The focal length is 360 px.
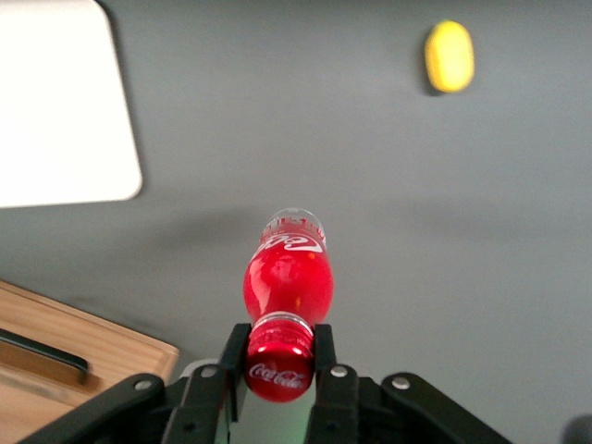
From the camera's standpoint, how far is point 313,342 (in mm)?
127

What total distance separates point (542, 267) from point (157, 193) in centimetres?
64.6

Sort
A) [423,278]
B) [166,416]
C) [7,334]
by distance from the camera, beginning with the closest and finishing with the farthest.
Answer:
[166,416]
[7,334]
[423,278]

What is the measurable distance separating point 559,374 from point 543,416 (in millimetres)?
109

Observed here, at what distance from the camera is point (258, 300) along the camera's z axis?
6.27 inches

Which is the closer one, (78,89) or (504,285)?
(78,89)

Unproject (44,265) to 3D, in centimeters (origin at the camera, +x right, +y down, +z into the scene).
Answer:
(-40.2, 6.8, 55.5)

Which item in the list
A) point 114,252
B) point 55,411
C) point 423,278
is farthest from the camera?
point 423,278

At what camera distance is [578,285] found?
62.5cm

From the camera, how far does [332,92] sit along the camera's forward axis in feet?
1.625

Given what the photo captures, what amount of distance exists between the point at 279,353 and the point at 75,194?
523 mm

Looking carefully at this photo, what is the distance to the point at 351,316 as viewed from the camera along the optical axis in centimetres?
61.9

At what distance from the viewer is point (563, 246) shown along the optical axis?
1.960ft

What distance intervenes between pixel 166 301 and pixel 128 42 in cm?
38.7

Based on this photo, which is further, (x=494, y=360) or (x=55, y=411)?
(x=494, y=360)

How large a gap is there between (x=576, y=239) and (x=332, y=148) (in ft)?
1.464

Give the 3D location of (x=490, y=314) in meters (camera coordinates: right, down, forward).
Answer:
(0.342, 0.166, 0.635)

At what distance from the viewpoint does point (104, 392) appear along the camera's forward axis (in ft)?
0.325

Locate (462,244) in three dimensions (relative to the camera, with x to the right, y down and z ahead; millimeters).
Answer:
(266, 36, 585)

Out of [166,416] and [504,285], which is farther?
[504,285]

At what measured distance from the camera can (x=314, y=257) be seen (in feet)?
0.582

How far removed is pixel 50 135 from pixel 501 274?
734 mm

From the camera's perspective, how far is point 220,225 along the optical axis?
0.550 m
